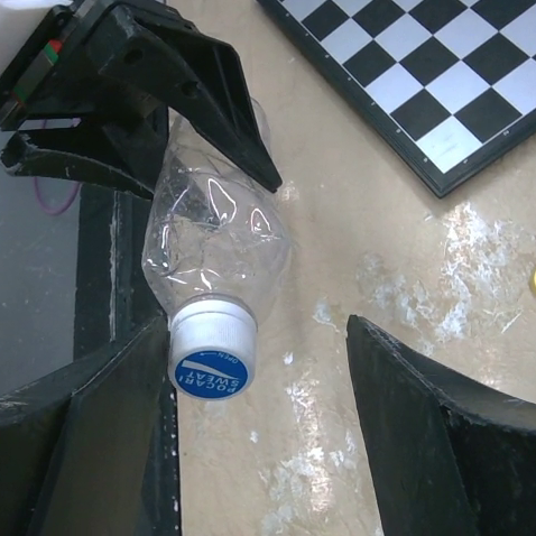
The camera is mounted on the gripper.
### how wide would u say the white cap near (213, 331) is
A. 1.1 inches
B. 1.8 inches
C. 2.9 inches
A.

### How far do you reckon the bottle near (216, 250) is from the white cap near (213, 331)?
A. 1.7 inches
B. 1.0 inches
A.

### how wide would u say the bottle near (216, 250) is
A. 2.3 inches
B. 0.5 inches
C. 1.1 inches
D. 0.3 inches
A.

### What's farther from the viewpoint: the chessboard near (455, 79) or the white cap near (213, 331)?
A. the white cap
B. the chessboard
B.

